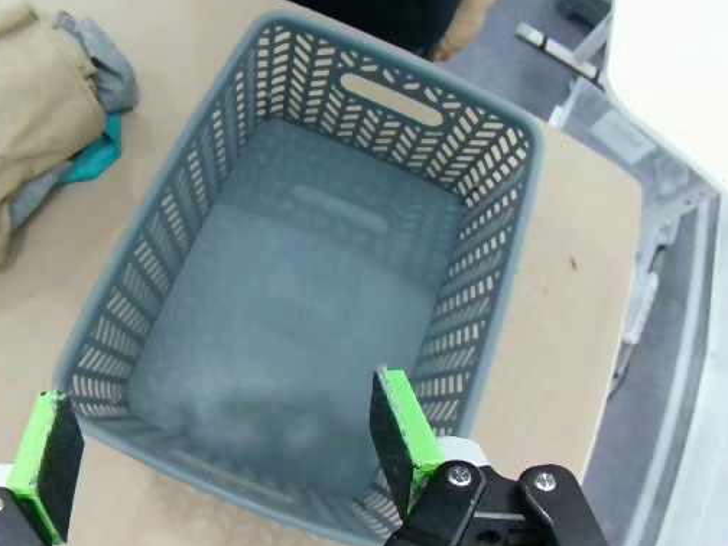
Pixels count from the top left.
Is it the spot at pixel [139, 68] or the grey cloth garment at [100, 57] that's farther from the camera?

the spot at pixel [139, 68]

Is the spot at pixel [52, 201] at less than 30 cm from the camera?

no

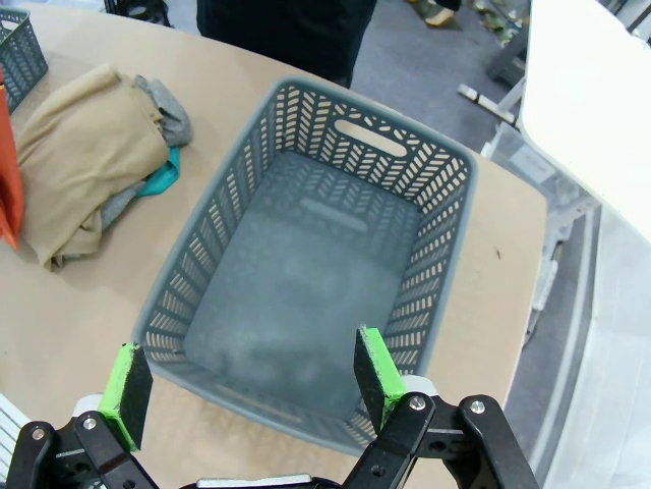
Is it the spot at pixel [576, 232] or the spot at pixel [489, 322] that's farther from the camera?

the spot at pixel [576, 232]

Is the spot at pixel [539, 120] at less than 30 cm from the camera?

no

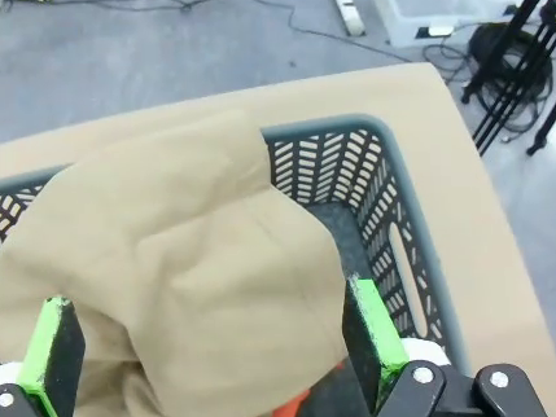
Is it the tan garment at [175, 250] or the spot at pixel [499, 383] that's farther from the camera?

the tan garment at [175, 250]

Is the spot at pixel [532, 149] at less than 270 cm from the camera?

yes

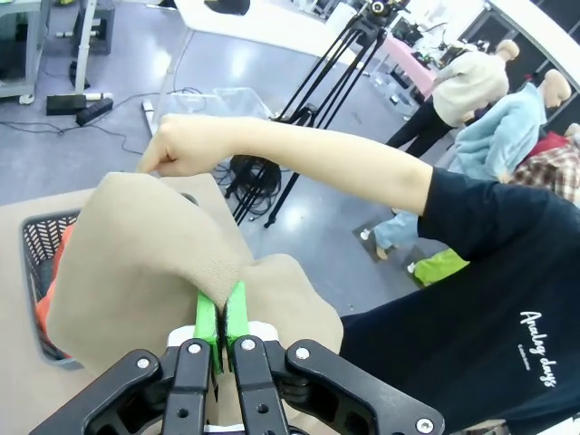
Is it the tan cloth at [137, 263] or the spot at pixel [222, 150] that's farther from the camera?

the spot at pixel [222, 150]

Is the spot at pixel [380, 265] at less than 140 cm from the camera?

no

